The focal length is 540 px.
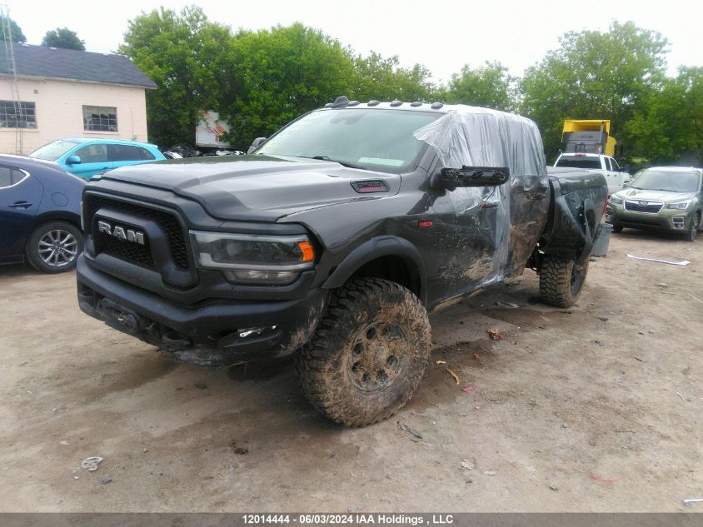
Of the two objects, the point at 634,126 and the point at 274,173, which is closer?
the point at 274,173

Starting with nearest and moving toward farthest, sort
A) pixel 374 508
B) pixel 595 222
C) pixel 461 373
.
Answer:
1. pixel 374 508
2. pixel 461 373
3. pixel 595 222

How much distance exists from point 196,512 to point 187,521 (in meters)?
0.07

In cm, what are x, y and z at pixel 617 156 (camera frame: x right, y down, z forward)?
(1330, -533, 2708)

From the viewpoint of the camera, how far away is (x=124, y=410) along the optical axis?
3.52 m

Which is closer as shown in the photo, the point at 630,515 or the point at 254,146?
the point at 630,515

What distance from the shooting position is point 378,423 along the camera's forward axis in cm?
347

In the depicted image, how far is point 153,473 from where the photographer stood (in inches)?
113

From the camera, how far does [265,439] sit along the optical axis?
10.6 feet

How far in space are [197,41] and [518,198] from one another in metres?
35.3

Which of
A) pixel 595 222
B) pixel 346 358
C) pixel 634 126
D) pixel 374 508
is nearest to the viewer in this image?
pixel 374 508

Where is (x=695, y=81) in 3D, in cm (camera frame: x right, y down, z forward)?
(1830, -969, 2878)

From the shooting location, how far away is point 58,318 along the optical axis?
5.24 metres

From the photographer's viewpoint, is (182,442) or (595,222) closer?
(182,442)

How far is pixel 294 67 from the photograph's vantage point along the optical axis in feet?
110

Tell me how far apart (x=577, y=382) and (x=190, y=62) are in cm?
3449

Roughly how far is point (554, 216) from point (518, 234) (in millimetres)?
857

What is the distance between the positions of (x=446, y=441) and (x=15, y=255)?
577cm

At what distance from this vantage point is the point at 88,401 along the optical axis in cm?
362

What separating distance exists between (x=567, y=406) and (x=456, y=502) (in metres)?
1.52

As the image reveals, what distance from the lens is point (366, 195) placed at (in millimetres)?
3271

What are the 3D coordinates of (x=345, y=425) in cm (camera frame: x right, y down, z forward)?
(-4, 99, 331)

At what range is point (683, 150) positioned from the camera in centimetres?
2896
